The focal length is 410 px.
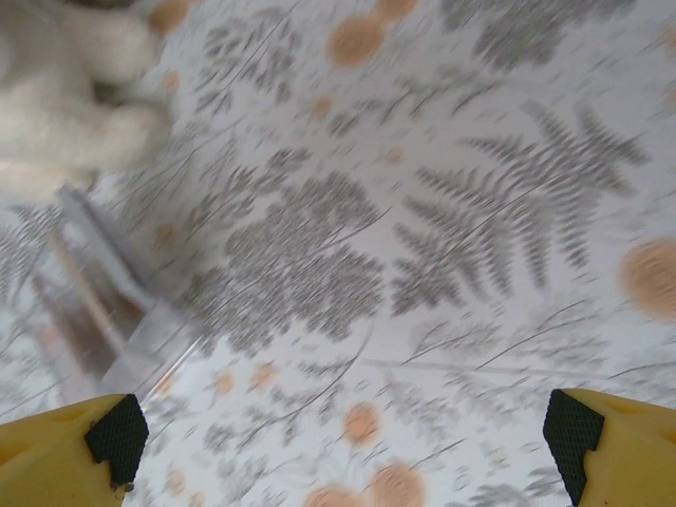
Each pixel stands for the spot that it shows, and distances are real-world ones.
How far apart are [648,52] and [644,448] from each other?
247mm

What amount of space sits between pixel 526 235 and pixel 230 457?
0.721 feet

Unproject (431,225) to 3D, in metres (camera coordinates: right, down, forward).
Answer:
(0.053, -0.016, 0.244)

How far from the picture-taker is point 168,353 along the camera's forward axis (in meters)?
0.262

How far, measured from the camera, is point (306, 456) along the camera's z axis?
0.238 m

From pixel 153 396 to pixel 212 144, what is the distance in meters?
0.184

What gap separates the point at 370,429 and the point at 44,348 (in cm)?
26.4

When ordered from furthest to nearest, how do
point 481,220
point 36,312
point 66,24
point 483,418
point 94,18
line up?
point 36,312, point 94,18, point 66,24, point 481,220, point 483,418

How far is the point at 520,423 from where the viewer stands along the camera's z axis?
208 millimetres

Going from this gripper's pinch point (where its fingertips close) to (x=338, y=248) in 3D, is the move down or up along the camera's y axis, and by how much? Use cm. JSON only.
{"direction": "up", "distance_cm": 3.8}

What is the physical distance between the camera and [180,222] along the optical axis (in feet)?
0.992

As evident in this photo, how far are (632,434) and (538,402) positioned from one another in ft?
0.512

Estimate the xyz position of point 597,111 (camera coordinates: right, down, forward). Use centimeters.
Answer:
(14.3, -7.9, 22.8)

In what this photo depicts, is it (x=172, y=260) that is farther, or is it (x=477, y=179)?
(x=172, y=260)

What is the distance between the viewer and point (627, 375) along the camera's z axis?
0.199 metres

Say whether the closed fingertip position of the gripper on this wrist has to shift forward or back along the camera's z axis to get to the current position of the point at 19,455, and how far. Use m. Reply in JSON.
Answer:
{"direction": "back", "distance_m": 0.027}

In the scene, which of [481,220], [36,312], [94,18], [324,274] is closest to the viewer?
[481,220]

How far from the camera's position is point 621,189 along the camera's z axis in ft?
0.710

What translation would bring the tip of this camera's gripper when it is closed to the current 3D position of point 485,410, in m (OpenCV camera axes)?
(0.074, 0.047, 0.122)

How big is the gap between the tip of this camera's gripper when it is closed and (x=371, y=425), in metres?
0.151

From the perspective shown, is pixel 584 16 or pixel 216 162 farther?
pixel 216 162

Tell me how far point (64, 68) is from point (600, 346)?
36.3 cm

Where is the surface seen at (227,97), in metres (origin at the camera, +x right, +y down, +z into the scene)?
(-0.086, -0.118, 0.313)

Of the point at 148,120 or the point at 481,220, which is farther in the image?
the point at 148,120

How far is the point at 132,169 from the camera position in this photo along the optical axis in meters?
0.325

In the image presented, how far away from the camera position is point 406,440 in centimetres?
22.3

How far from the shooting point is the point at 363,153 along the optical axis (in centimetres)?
26.8
